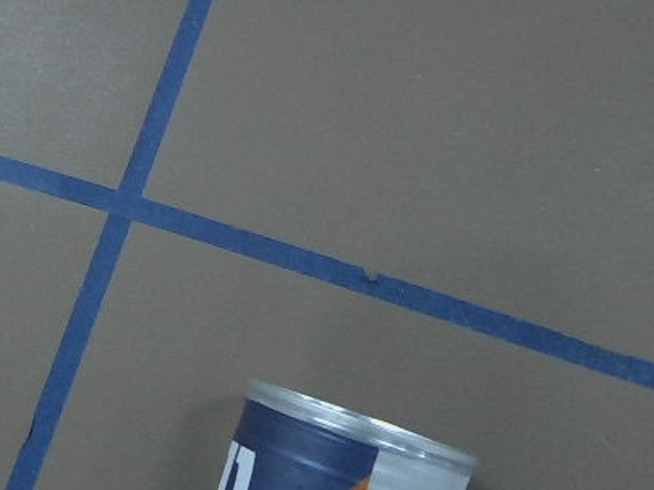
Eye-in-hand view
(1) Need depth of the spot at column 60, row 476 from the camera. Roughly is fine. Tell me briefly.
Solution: It's 28 centimeters away.
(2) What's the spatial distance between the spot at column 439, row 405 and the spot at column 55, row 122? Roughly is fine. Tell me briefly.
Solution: Just about 19 centimeters.
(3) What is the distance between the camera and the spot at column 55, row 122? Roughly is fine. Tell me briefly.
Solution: Somewhere near 30 centimeters.
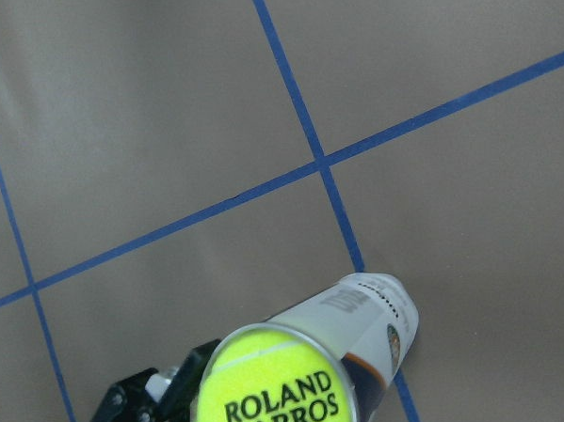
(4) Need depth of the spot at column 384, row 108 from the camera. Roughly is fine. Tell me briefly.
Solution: It's 37 centimeters away.
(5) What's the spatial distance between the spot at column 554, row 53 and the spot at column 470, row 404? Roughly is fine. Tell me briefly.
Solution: Just about 28 centimeters.
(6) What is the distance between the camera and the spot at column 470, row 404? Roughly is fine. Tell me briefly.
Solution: Somewhere near 35 centimeters.
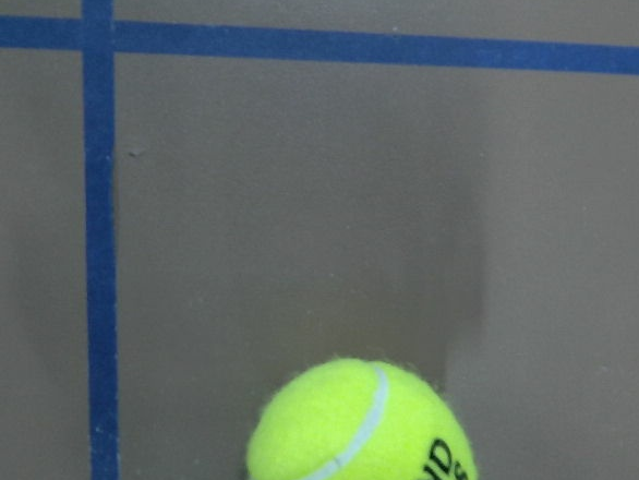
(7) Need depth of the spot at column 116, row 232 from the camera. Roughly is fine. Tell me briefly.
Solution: It's 17 centimeters away.
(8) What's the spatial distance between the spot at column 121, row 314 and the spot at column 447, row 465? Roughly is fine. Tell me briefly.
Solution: Just about 12 centimeters.
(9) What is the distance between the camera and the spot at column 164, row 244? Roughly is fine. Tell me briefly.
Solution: Somewhere near 18 centimeters.
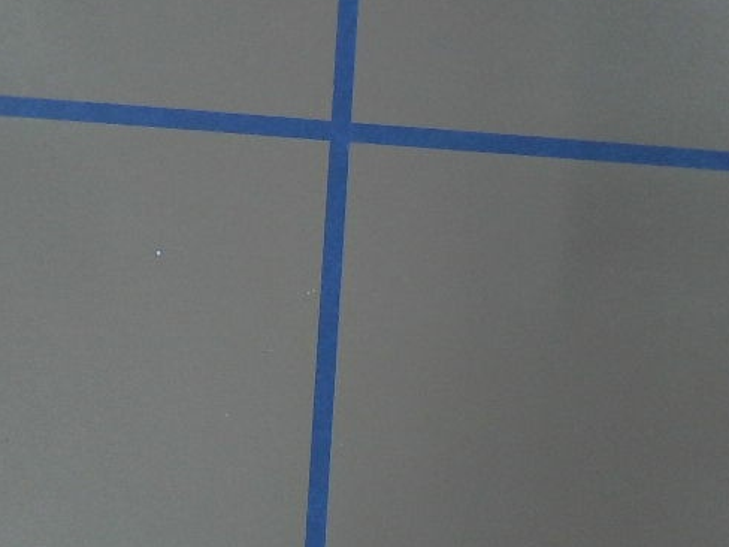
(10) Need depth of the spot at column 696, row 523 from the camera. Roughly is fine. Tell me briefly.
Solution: It's 35 centimeters away.
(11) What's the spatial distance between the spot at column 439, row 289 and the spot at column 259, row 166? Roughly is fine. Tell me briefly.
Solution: Just about 11 centimeters.
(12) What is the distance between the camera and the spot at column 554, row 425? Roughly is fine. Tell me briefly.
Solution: Somewhere near 35 centimeters.
